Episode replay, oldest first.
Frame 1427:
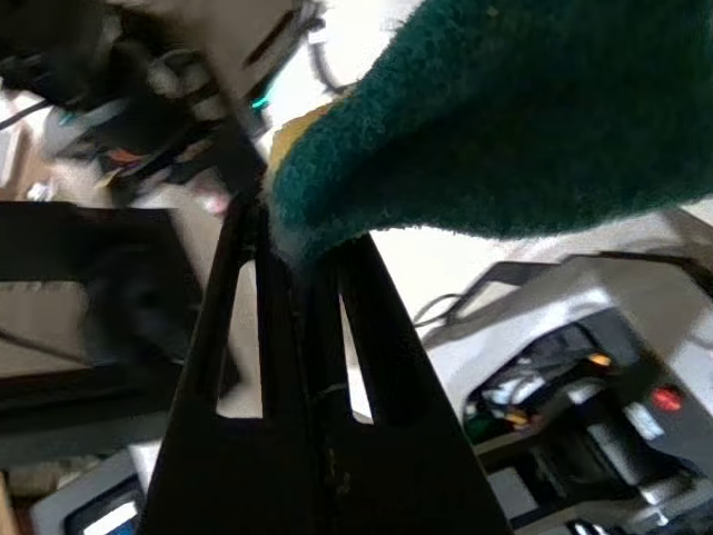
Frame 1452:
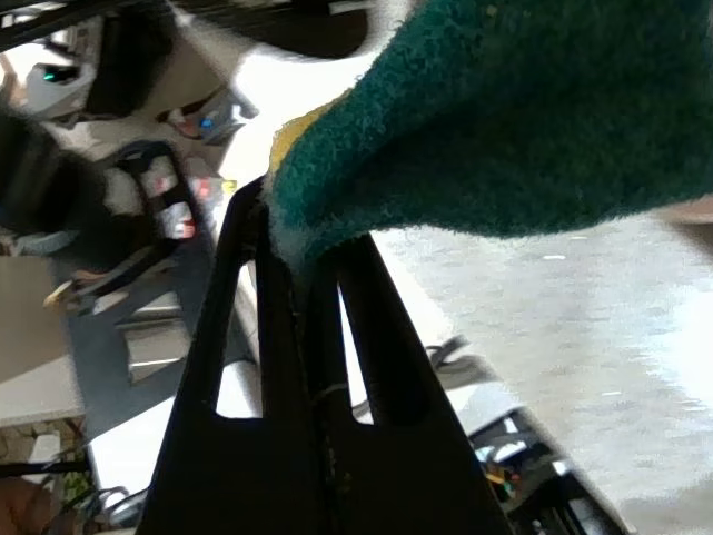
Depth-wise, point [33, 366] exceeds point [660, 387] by 146.5 centimetres.
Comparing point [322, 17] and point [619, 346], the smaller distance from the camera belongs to point [322, 17].
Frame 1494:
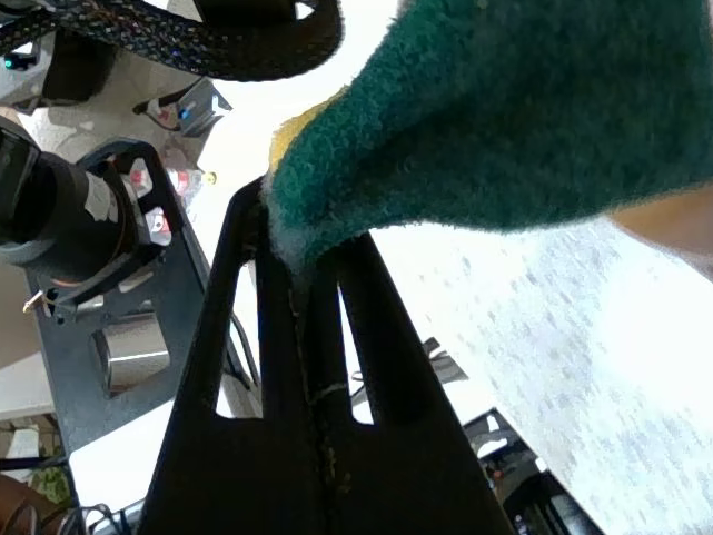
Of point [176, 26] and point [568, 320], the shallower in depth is point [176, 26].
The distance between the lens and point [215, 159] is 183.8 centimetres.
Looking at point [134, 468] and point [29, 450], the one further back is point [29, 450].
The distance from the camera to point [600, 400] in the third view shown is 29.2 centimetres.
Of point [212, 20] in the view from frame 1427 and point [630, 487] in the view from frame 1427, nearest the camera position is point [630, 487] in the view from frame 1427.
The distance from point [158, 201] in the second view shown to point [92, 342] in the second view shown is 12.6 centimetres.
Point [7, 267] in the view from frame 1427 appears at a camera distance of 27.0 centimetres.
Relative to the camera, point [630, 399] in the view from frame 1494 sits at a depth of 28.5 centimetres.
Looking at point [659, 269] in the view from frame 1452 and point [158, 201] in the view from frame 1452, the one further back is point [158, 201] in the view from frame 1452.
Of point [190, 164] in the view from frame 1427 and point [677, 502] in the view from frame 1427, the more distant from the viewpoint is point [677, 502] in the view from frame 1427.
